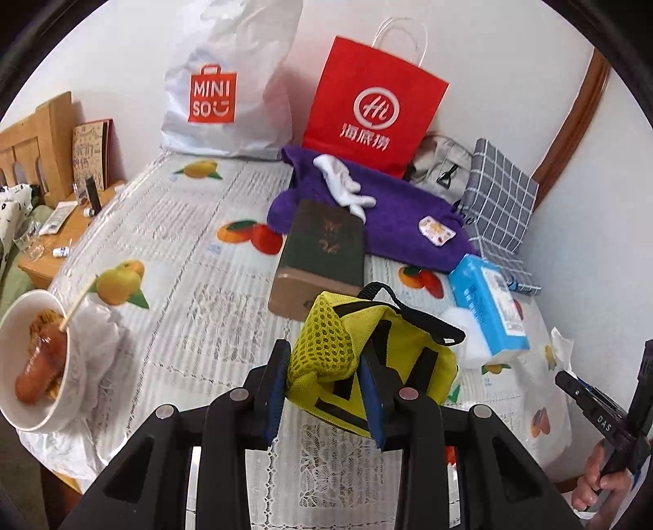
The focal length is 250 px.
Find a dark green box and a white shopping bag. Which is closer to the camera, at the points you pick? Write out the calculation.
Dark green box: pixel (322, 252), depth ≈ 22.8 cm
White shopping bag: pixel (220, 89), depth ≈ 26.8 cm
Depths: 22.8 < 26.8
Closer: dark green box
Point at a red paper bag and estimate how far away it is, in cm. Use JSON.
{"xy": [371, 106], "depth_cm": 36.9}
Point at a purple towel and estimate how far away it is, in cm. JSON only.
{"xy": [392, 220], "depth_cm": 40.8}
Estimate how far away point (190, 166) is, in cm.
34.9
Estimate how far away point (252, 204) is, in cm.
33.4
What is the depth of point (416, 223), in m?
0.440
